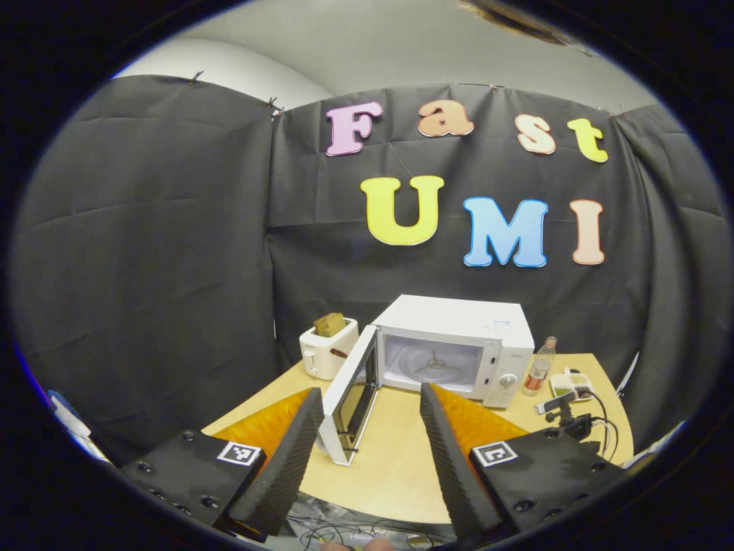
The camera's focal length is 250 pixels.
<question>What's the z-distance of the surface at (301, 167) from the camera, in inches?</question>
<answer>approximately 44.0 inches</answer>
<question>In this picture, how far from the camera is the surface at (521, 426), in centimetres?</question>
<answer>approximately 44.4 centimetres</answer>
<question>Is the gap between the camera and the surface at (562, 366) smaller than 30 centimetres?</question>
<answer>nope</answer>
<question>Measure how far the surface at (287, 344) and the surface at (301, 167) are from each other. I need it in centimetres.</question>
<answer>approximately 109.0 centimetres</answer>
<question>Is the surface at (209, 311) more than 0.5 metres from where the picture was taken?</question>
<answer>yep</answer>
